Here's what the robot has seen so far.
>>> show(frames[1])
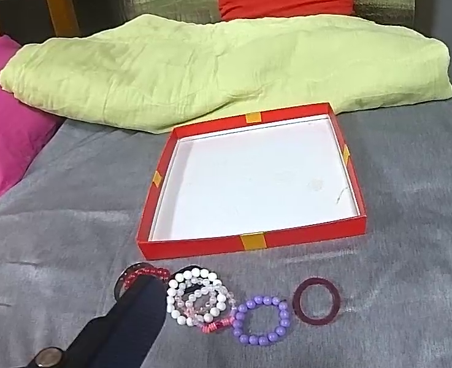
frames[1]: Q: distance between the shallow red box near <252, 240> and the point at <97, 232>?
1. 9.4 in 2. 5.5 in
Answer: 1
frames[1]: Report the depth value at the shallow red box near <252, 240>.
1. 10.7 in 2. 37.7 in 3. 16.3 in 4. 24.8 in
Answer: 3
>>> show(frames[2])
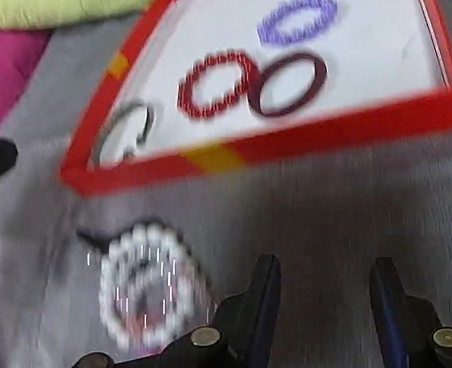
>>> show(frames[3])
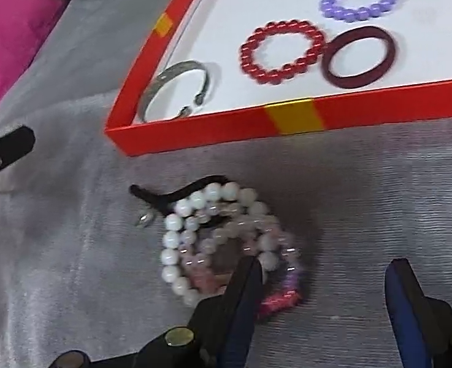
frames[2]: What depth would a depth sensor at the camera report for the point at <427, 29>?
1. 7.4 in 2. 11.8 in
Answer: 1
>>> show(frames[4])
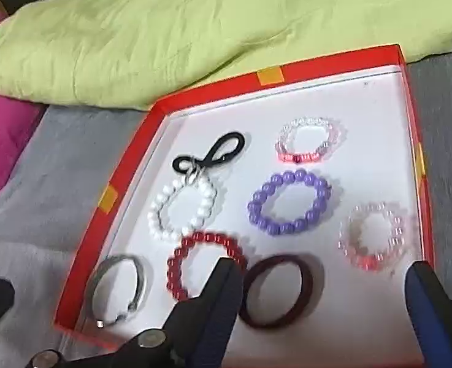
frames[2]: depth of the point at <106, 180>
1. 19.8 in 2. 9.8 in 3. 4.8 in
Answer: 2
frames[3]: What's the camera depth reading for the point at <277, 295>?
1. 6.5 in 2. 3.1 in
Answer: 1
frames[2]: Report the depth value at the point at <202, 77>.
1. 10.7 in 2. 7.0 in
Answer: 1
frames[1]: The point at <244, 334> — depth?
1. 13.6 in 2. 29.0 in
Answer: 1
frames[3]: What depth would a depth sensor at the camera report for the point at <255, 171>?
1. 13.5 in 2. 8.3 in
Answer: 2
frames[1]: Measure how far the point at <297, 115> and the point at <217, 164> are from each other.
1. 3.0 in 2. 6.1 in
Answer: 2
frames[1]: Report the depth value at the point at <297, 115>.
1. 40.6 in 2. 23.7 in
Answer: 2
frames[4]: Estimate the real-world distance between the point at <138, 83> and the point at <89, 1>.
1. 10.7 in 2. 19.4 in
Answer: 1
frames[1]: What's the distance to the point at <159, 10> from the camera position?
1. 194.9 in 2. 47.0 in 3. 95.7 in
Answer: 2
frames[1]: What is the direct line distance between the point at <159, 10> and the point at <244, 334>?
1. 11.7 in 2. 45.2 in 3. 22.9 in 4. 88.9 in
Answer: 2
